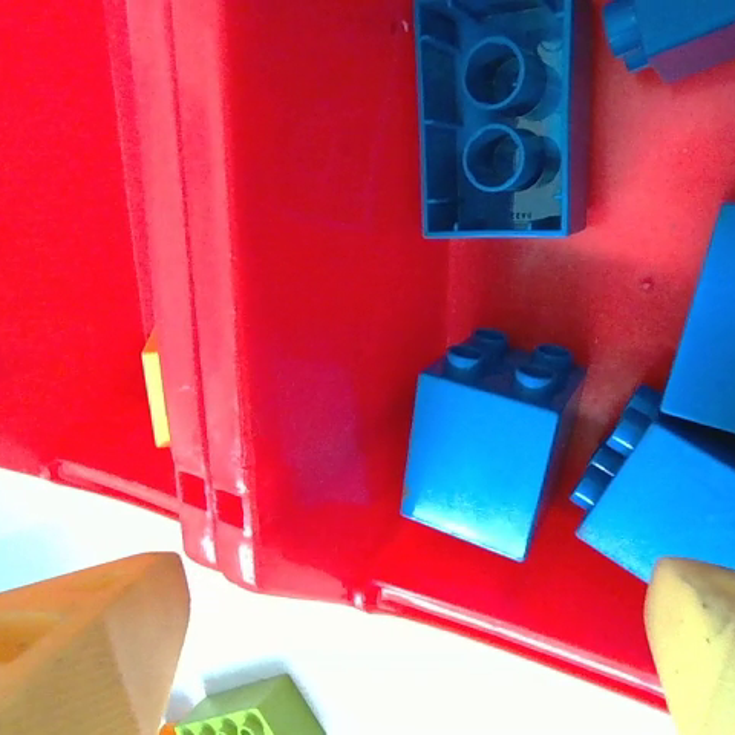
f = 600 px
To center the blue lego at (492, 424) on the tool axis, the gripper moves 0.6 in right and 0.2 in up.
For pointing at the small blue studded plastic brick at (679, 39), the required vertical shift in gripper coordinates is up.
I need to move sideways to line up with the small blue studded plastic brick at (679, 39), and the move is 1.7 in right.
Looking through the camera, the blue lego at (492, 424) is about 5.0 in away.
